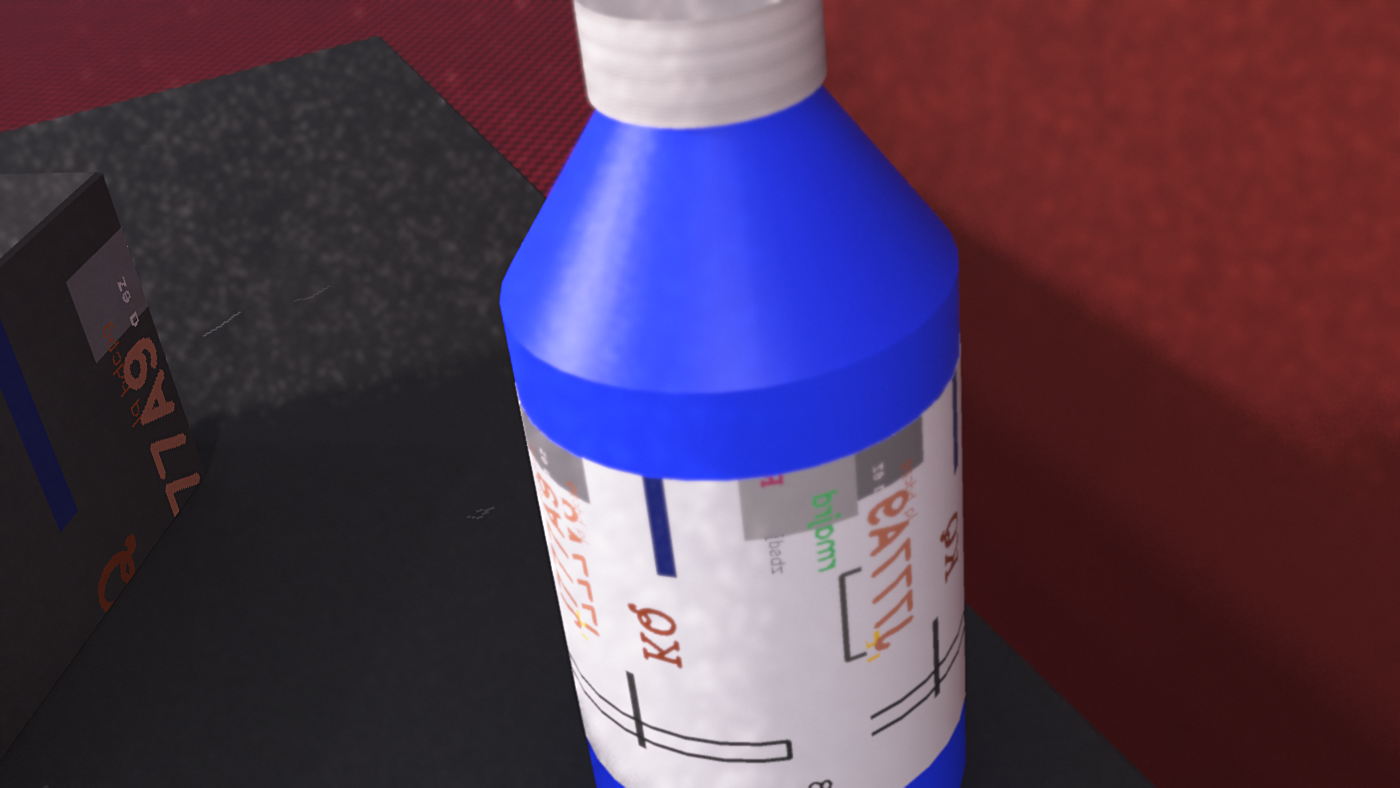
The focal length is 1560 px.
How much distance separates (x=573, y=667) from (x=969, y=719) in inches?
2.73

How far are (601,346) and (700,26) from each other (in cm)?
4.0

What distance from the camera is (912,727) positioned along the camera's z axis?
224 millimetres

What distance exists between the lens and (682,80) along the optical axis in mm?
179

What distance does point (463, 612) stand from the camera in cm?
29.6

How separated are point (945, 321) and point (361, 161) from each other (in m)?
0.319

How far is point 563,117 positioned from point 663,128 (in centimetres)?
277.9

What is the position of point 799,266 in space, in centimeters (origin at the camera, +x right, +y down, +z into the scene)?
(1.2, -1.5, 18.5)

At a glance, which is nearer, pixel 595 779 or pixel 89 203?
pixel 595 779

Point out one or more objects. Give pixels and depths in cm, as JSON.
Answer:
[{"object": "bottle", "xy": [744, 416], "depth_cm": 18.6}]

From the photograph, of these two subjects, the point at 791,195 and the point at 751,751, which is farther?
the point at 751,751

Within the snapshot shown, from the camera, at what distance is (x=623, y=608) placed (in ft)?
0.687

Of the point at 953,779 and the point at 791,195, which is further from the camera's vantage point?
the point at 953,779

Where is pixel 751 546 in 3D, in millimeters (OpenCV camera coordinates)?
(6, 19, 196)

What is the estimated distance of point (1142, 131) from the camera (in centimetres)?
47.3

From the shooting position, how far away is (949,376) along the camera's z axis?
8.02 inches

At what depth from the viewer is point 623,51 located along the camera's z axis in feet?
0.591

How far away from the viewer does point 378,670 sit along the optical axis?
284 mm
